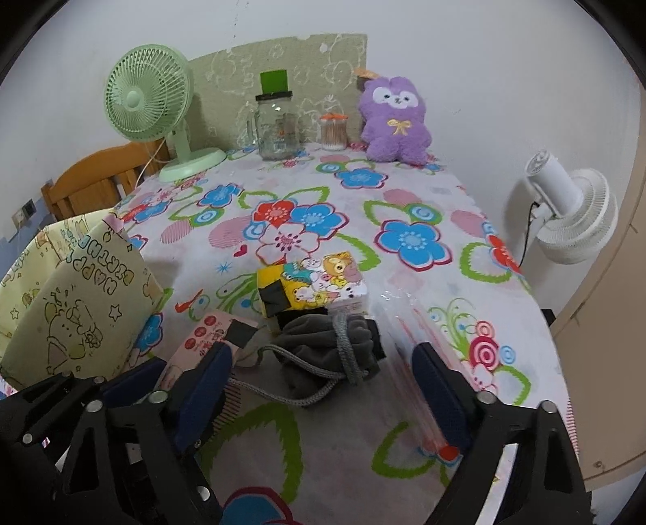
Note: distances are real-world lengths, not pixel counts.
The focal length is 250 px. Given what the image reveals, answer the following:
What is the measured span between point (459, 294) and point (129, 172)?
0.91 meters

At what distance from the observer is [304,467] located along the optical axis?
10.2 centimetres

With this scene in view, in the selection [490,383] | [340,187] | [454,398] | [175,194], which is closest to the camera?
[454,398]

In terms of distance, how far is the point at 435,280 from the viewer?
205mm

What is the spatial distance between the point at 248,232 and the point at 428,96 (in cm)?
51.9

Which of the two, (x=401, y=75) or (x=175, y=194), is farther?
(x=401, y=75)

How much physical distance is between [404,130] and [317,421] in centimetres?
46.4

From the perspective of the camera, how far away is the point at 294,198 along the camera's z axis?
331 millimetres

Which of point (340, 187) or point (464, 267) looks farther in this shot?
point (340, 187)

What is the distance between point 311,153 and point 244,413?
1.587 ft

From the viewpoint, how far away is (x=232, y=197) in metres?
0.35

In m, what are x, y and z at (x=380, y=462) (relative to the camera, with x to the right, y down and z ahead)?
(0.032, 0.108, 0.102)

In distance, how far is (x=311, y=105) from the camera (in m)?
0.51

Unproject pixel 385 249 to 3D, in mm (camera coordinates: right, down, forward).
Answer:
(60, -13, 238)

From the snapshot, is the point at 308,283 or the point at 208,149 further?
the point at 208,149

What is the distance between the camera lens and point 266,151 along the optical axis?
1.488 feet

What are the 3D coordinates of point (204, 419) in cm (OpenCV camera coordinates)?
(-4.6, 6.0, 7.5)

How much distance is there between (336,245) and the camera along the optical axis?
24.5cm

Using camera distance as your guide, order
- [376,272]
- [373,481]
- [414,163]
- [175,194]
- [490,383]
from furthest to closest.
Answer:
[414,163] → [175,194] → [376,272] → [490,383] → [373,481]

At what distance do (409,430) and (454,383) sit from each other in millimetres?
68

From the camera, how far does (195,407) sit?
70 millimetres

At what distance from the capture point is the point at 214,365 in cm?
9.0

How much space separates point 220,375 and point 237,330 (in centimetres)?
5.0
